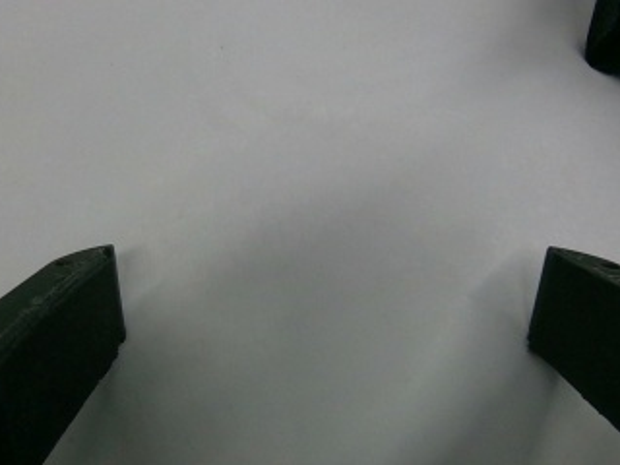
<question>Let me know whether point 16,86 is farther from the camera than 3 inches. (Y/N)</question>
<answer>Y</answer>
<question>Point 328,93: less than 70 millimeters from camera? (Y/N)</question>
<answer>N</answer>
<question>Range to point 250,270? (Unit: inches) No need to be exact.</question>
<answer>About 4 inches</answer>
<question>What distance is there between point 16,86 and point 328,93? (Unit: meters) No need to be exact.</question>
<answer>About 0.10 meters</answer>
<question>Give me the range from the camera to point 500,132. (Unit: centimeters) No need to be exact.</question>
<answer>About 13 centimeters</answer>
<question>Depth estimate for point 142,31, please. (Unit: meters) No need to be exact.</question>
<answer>About 0.14 meters</answer>
